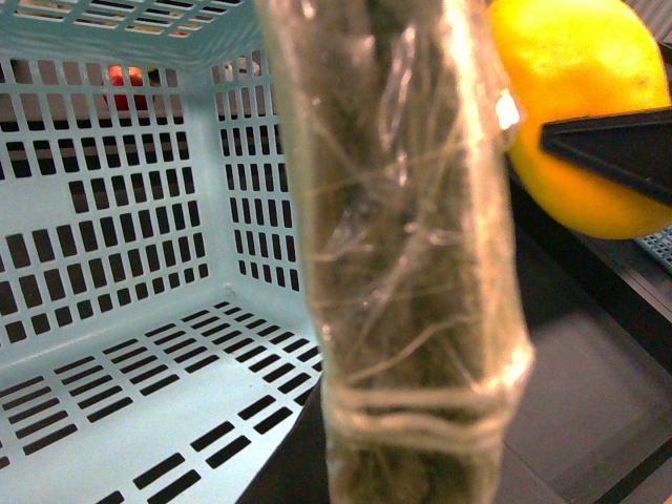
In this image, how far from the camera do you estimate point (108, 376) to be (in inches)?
10.93

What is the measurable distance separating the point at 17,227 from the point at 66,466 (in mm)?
147

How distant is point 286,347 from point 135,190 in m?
0.164

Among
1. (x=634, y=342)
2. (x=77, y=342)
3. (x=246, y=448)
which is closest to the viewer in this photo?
(x=246, y=448)

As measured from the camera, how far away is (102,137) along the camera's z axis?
281 millimetres

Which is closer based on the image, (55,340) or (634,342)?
(55,340)

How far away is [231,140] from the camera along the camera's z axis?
0.336 meters

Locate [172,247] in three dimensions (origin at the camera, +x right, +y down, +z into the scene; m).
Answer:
(-0.134, -0.009, 0.344)

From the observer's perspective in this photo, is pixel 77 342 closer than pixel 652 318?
Yes

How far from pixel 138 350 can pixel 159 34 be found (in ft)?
0.704

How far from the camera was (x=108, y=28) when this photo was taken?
245 mm

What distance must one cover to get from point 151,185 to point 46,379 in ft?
0.504

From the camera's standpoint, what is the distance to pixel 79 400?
10.21 inches

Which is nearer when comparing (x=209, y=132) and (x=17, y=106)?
(x=17, y=106)

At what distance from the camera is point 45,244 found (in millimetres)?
288

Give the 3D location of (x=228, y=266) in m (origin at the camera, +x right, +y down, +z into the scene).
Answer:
(-0.092, 0.007, 0.362)

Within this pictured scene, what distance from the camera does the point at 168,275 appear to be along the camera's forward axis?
0.344m

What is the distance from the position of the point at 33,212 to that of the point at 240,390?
0.174 m

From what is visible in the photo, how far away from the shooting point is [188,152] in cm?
33.4

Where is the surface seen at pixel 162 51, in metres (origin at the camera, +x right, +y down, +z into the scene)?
(-0.118, -0.141, 0.284)

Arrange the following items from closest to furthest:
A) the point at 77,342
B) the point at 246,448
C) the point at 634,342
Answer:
the point at 246,448, the point at 77,342, the point at 634,342

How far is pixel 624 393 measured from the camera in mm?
631

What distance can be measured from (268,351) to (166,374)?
7.0 centimetres
